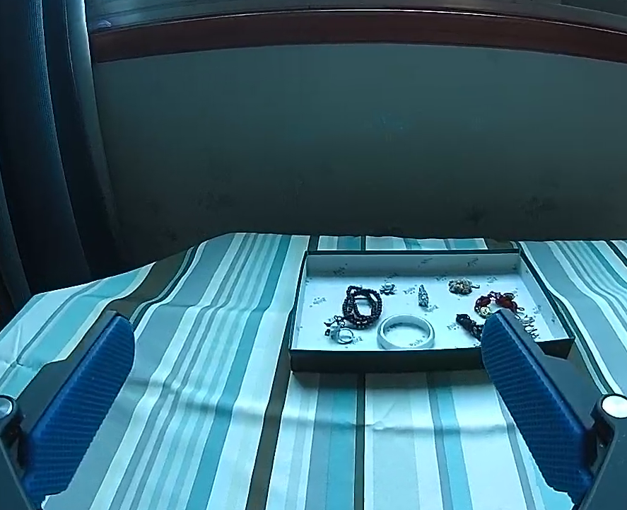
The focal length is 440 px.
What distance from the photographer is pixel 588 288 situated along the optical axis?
1.872ft

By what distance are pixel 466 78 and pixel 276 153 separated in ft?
1.437

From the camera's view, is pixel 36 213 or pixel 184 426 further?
pixel 36 213

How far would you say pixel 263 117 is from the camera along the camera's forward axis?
880 millimetres

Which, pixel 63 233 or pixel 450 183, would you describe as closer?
pixel 63 233

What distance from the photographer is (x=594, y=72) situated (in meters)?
0.752

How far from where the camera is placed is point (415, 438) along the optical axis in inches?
14.87

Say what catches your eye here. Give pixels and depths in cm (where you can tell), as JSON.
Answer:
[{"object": "shallow dark-rimmed tray", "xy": [423, 362], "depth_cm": 44.4}, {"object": "white bangle", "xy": [406, 332]}, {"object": "dark bead bracelet", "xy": [361, 303]}, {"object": "teal-and-white striped cloth", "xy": [331, 482], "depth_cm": 34.1}]

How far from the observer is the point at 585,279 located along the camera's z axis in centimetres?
59.3

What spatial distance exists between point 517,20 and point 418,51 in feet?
0.740

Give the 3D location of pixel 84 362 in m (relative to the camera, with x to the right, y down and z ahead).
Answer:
(-0.053, 0.027, 0.089)

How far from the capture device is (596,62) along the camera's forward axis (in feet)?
2.416

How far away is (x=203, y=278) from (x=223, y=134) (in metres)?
0.391

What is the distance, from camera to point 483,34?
0.739 m

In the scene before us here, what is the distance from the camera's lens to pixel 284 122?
2.897 ft

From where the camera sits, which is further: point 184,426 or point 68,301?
point 68,301

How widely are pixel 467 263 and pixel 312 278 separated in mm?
226

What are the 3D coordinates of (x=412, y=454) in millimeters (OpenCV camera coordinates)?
(89, 185, 362)
